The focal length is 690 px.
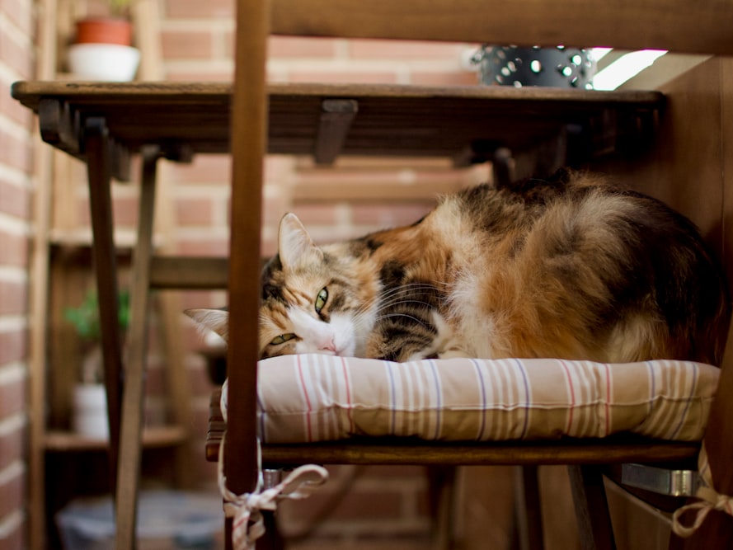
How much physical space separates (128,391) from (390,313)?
0.61m

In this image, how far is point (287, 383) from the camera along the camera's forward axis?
0.69 meters

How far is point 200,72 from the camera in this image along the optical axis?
2075mm

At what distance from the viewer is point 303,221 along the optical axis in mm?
2178

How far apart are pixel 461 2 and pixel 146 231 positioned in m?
1.02

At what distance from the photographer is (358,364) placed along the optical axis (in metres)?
0.72

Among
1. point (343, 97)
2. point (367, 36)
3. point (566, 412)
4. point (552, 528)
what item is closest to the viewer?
point (367, 36)

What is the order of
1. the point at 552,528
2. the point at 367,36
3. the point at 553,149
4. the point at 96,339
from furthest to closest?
1. the point at 96,339
2. the point at 552,528
3. the point at 553,149
4. the point at 367,36

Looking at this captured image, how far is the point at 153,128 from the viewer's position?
4.13ft

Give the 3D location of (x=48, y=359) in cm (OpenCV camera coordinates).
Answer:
(-93, 25, 200)

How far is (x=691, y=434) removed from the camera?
29.3 inches

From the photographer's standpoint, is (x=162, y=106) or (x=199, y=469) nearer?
(x=162, y=106)

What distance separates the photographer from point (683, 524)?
828mm

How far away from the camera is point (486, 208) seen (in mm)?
1059

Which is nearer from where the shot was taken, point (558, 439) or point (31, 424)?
point (558, 439)

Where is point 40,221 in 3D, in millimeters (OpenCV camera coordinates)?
(-875, -144, 1842)

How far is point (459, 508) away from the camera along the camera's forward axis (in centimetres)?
201

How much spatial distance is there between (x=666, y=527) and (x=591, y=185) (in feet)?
1.89

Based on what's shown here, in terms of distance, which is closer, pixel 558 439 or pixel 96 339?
pixel 558 439

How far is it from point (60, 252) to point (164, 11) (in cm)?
79

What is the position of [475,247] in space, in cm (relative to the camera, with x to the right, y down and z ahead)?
(16, -4, 101)

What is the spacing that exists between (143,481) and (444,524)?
91cm

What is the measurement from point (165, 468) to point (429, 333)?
55.4 inches
